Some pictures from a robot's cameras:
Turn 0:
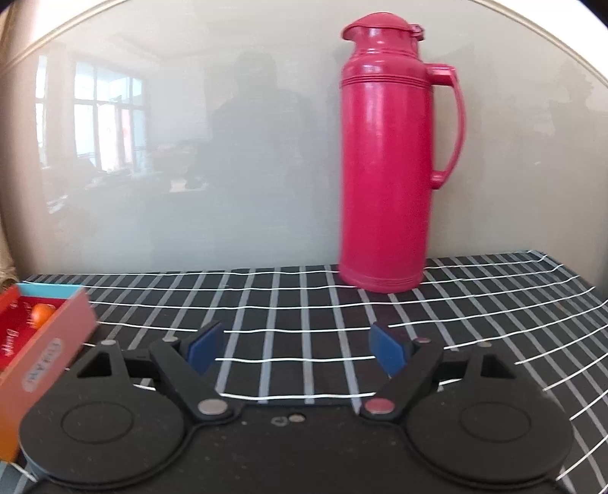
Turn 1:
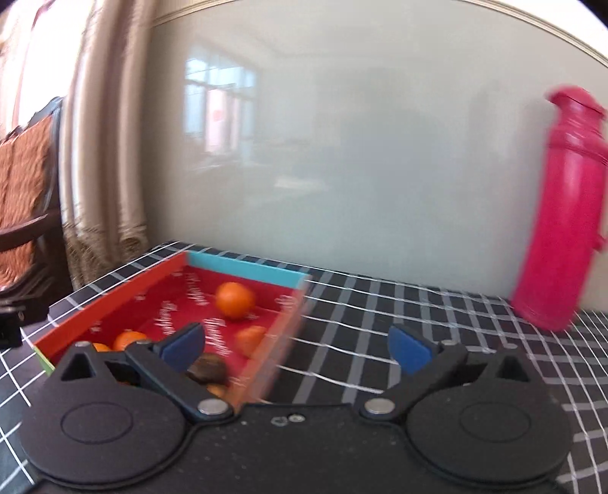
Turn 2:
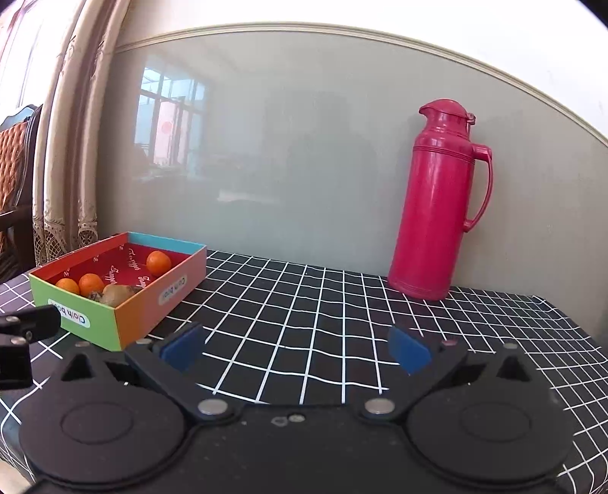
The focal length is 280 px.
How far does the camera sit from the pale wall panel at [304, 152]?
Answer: 57.8 cm
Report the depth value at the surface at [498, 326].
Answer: 40.6 cm
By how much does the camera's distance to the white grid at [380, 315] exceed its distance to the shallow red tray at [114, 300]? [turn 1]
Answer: 11.5 cm
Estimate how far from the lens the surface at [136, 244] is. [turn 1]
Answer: 56.5 cm
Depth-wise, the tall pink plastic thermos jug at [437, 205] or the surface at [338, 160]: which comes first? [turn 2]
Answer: the tall pink plastic thermos jug at [437, 205]
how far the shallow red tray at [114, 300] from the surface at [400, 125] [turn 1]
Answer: 46.8 cm
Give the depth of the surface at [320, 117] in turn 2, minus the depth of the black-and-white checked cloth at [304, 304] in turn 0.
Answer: 19.8 cm
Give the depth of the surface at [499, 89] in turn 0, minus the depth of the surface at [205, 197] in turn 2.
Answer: -26.5 cm
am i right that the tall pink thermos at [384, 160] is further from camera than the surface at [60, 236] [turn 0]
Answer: no
